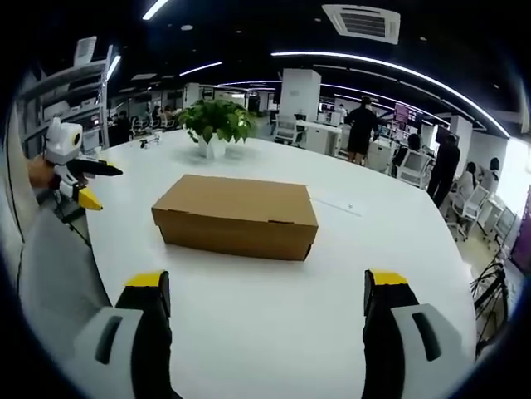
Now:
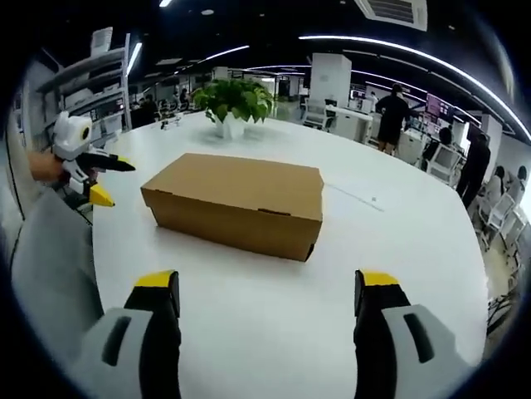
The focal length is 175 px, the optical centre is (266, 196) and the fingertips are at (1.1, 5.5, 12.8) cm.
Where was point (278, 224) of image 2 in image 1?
[283, 232]
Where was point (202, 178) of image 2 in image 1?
[210, 198]
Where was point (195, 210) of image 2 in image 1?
[205, 226]
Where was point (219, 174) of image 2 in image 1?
[225, 195]
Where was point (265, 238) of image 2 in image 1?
[270, 244]
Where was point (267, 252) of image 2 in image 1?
[270, 256]
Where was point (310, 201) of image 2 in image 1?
[305, 212]
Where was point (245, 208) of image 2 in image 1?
[254, 220]
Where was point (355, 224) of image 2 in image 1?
[338, 228]
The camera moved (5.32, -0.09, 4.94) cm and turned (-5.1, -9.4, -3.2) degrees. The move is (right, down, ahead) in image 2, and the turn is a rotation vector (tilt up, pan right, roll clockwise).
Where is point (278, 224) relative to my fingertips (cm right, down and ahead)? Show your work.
In image 1: (283, 232)
Lens distortion: small
Corrected for the turn = (283, 232) rotated by (5.1, 9.4, 3.2) degrees = (311, 219)
Disparity in x = 311 - 278 = 33 px
Pixels from centre = 311 - 266 = 45 px
Depth = (focal length * move right - pixels from centre * move ahead) / disparity = (175 * 5.32 - 45 * 4.94) / 33 = (931 - 222.3) / 33 = 708.7 / 33 = 21.5 cm
Right of the camera = (x - centre x) * depth / focal length = (278 - 266) * 21.5 / 175 = 1.5 cm
Down from the camera = (y - centre y) * depth / focal length = (224 - 196) * 21.5 / 175 = 3.4 cm
Offset = (right, down, depth) - fingertips = (1.5, 3.4, 21.5) - (1.1, 5.5, 12.8) = (0.4, -2.1, 8.7) cm
Between the fingers? no
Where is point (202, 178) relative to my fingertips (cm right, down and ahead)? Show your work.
In image 1: (210, 198)
Lens distortion: small
Corrected for the turn = (210, 198) rotated by (5.1, 9.4, 3.2) degrees = (241, 180)
Disparity in x = 241 - 202 = 39 px
Pixels from centre = 241 - 266 = -25 px
Depth = (focal length * move right - pixels from centre * move ahead) / disparity = (175 * 5.32 - (-25) * 4.94) / 39 = (931 - (-123.5)) / 39 = 1054.5 / 39 = 27.0 cm
Right of the camera ≈ -10.4 cm
Down from the camera ≈ -3.0 cm
Offset = (right, down, depth) - fingertips = (-10.4, -3.0, 27.0) - (1.1, 5.5, 12.8) = (-11.5, -8.5, 14.2) cm
Between the fingers? no
